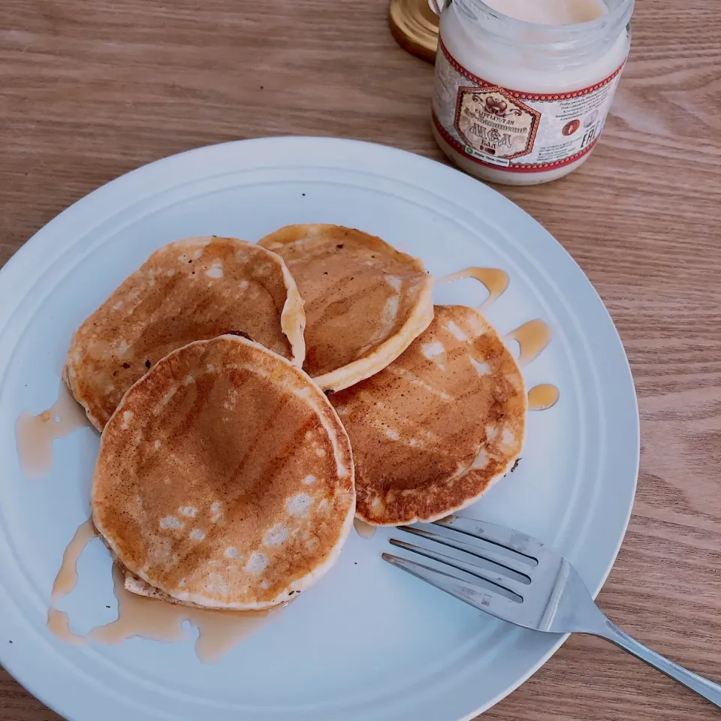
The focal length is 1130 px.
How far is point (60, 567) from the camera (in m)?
0.411
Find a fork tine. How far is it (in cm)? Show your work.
Position in the image: (454, 586)
Edge pixels: (382, 555), (517, 606)
Apparent size = √((517 − 382)² + (606 − 555)²) = 144 px
Actual size ≈ 5.1 cm
Depth = focal length × actual size ÷ apparent size = 1130 × 5.1 ÷ 144 = 40.0 cm
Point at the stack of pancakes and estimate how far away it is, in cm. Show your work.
Position in the image: (281, 409)
Edge pixels: (97, 462), (506, 349)
Apparent size = √((506 − 97)² + (462 − 349)²) = 424 px
Actual size ≈ 15.8 cm
Depth = focal length × actual size ÷ apparent size = 1130 × 15.8 ÷ 424 = 42.1 cm
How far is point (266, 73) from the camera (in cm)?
57.2
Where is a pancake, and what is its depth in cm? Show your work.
Position in the image: (224, 477)
Edge pixels: (197, 342), (253, 607)
Apparent size = √((253 − 197)² + (607 − 342)²) = 271 px
Actual size ≈ 9.8 cm
Depth = focal length × actual size ÷ apparent size = 1130 × 9.8 ÷ 271 = 40.9 cm
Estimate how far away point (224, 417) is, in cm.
41.4
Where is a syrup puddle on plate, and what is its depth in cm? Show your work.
Position in the image: (149, 612)
Edge pixels: (54, 587), (252, 635)
Apparent size = √((252 − 54)² + (635 − 587)²) = 204 px
Actual size ≈ 7.2 cm
Depth = focal length × actual size ÷ apparent size = 1130 × 7.2 ÷ 204 = 39.9 cm
